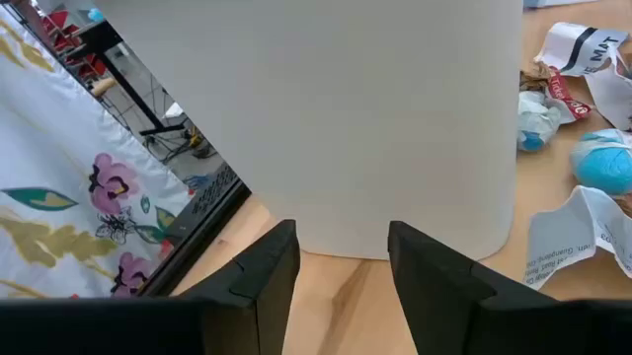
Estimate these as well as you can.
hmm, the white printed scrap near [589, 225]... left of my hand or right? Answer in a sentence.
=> In the photo, the white printed scrap near [589, 225] is found to the right of the gripper.
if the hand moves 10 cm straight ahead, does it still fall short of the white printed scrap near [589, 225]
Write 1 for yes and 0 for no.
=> 0
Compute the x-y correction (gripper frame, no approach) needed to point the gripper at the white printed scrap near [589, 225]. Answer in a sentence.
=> The in-plane displacement from the gripper axis to the white printed scrap near [589, 225] amounts to 15.3 cm to the right and 3.5 cm down.
